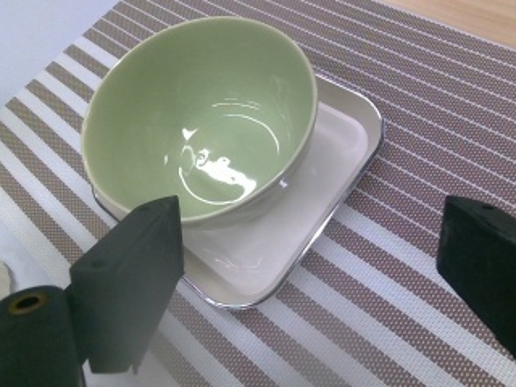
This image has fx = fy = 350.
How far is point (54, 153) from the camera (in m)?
0.268
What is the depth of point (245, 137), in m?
0.239
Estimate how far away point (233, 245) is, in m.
0.211
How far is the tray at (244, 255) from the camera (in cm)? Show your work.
Real span ~ 14.9 cm
Edge pixels: (200, 294), (368, 102)
Apparent span = sqrt((368 - 200)**2 + (294 - 102)**2) = 255 px
Distance = focal length * real span / apparent span = 350 * 14.9 / 255 = 20.5 cm
